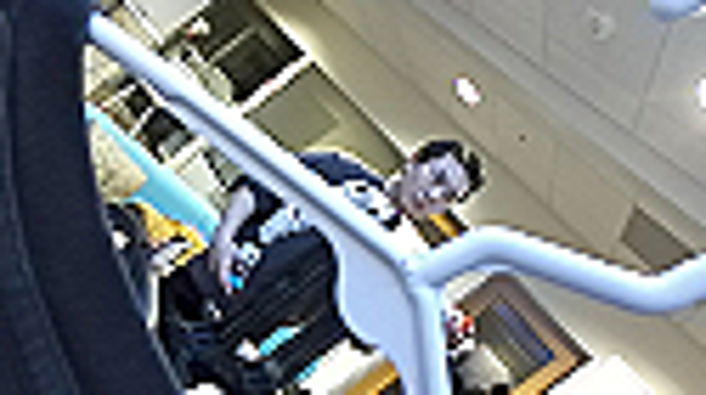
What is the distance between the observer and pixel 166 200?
2319 millimetres

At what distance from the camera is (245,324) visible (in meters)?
1.262

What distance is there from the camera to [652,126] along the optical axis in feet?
8.516

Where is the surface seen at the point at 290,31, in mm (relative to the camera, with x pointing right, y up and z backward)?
(-514, 1363, -4179)

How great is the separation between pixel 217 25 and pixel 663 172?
3.381m

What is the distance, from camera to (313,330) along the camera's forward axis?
138.4 centimetres

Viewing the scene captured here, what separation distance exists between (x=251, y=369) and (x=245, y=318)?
196 mm

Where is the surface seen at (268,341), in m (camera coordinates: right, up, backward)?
(-0.232, -0.395, -1.360)

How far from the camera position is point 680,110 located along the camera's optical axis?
2378 millimetres

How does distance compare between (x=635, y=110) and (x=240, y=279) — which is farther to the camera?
(x=635, y=110)

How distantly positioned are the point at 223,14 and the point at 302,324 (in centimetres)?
355.0

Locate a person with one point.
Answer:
(364, 200)

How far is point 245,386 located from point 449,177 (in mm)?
772

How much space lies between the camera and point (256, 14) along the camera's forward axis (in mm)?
4218

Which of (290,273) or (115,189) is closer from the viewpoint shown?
(290,273)

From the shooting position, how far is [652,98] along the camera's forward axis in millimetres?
2473

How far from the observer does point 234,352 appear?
126.5cm

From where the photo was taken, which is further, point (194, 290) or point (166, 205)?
point (166, 205)
